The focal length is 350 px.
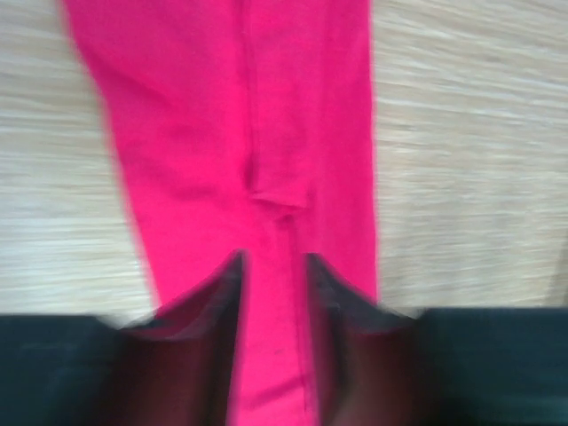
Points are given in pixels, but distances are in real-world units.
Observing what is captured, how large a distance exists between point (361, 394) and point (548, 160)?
0.47 meters

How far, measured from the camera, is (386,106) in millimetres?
318

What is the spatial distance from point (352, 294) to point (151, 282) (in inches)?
9.22

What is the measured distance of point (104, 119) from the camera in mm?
245

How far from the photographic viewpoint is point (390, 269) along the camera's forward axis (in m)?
0.37

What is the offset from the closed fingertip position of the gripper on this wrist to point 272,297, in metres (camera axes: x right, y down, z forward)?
(-0.009, 0.059, 0.178)

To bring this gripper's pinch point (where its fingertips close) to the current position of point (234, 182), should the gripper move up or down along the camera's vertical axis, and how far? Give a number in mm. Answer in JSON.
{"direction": "up", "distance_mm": 45}

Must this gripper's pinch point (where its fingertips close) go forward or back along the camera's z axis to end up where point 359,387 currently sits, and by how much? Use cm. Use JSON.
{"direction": "back", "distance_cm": 9.2}

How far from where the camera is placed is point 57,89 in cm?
23.2

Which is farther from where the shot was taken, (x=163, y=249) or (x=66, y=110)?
(x=163, y=249)

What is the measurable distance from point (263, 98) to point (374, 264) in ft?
0.65

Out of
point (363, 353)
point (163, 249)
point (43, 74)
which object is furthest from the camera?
point (163, 249)

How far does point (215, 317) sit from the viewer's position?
0.08m

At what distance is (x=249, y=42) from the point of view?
26.1cm

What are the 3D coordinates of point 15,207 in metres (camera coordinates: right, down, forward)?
(-0.189, -0.005, 0.242)

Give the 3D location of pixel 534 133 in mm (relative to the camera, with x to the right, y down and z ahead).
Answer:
(282, -92, 389)

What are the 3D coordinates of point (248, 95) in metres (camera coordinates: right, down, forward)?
(-0.029, -0.093, 0.270)

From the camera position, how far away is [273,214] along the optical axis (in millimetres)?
304

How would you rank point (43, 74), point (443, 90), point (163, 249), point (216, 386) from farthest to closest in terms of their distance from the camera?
point (443, 90)
point (163, 249)
point (43, 74)
point (216, 386)

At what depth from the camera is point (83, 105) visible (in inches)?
9.42

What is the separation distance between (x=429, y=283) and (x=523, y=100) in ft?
0.73

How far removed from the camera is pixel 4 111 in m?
0.23

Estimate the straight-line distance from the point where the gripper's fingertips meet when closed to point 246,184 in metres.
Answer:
0.15

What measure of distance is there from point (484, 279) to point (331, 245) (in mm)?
227

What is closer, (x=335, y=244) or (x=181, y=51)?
(x=181, y=51)

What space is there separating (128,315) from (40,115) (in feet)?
0.54
